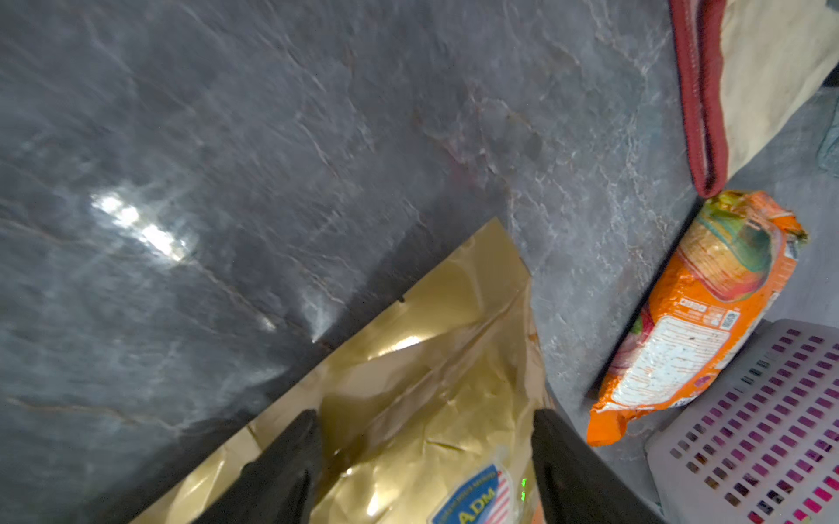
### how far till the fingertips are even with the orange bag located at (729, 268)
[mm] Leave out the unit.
80

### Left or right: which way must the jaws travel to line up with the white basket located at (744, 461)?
right

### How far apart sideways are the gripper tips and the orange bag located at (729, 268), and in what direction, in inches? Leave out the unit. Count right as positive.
6.7

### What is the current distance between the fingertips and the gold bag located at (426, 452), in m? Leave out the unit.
0.007

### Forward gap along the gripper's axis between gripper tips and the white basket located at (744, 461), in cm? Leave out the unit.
8.0

